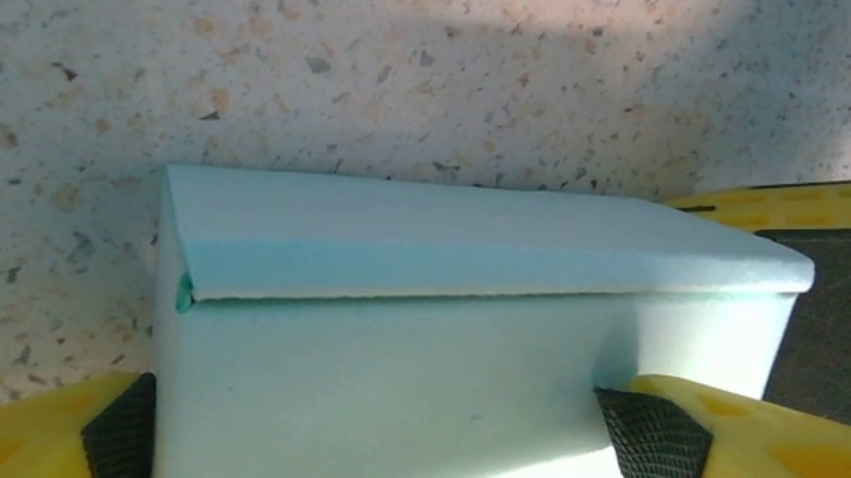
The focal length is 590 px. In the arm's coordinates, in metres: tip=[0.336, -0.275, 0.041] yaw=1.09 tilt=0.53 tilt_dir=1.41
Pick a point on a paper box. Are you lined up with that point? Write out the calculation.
Paper box: at (460, 266)
Spot straight below the gripper: (392, 404)
Gap right in the picture ≈ 0.003 m
Gap up in the picture ≈ 0.029 m
Picture right, in the arm's axes = (cos(yaw), sin(yaw)) = (cos(1.09), sin(1.09)) = (0.462, 0.887)
Picture up, in the arm's axes = (-sin(yaw), cos(yaw)) = (-0.887, 0.462)
Move = gap right × picture right + gap up × picture up = 0.003 × (0.462, 0.887) + 0.029 × (-0.887, 0.462) = (-0.024, 0.016) m
Goal = tip + move = (0.336, -0.275) + (-0.024, 0.016) = (0.312, -0.259) m
Distance to move = √((-0.024)² + 0.016²) = 0.029 m
Lined up (within 0.02 m)? 0.029 ≥ 0.02, so no
